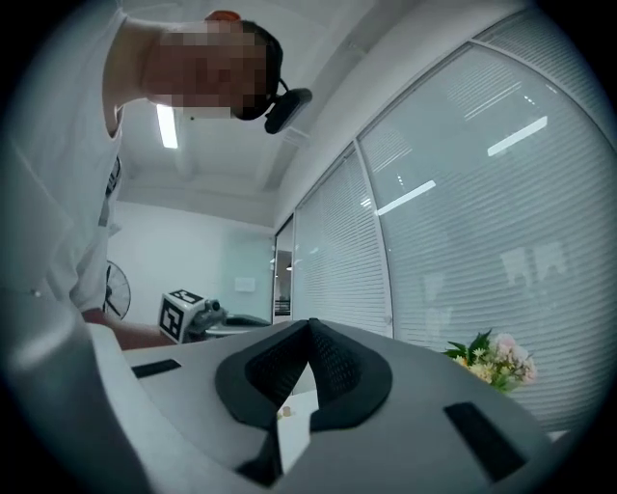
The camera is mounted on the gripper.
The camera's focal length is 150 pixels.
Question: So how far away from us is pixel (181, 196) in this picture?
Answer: Maybe 1996 mm.

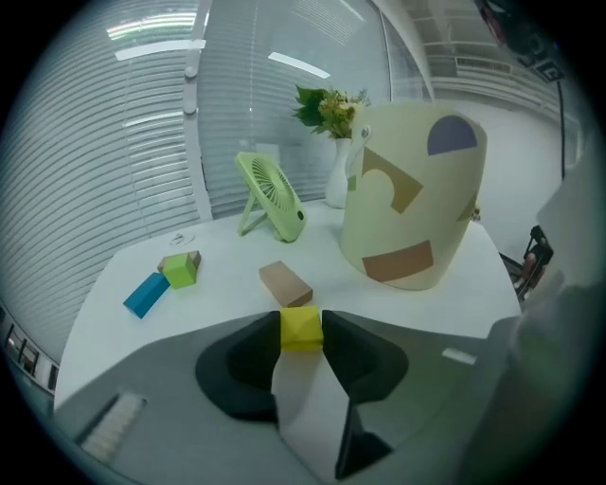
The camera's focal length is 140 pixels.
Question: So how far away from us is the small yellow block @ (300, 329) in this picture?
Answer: Maybe 97 mm.

